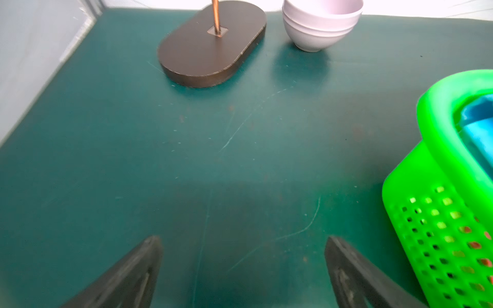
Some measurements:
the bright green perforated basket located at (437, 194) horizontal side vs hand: Right
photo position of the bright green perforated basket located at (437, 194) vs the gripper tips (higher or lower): Higher
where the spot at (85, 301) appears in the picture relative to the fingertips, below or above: Below
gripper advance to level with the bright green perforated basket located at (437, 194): 24 mm
